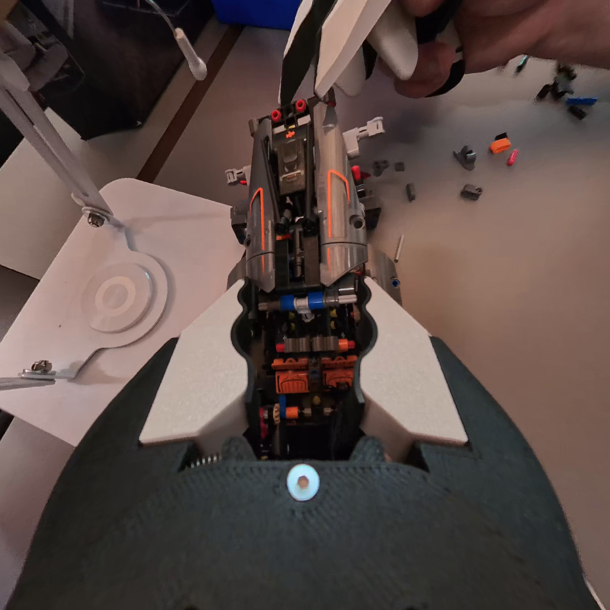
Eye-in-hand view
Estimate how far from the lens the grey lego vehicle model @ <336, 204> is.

Its depth is about 133 mm.

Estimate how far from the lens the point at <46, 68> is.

Its depth is about 220 mm.

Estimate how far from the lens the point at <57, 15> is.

Its depth is about 195 mm.

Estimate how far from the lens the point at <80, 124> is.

Its depth is about 264 mm.

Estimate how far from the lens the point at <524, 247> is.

Its depth is about 211 mm.

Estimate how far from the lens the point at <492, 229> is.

Its depth is about 217 mm.

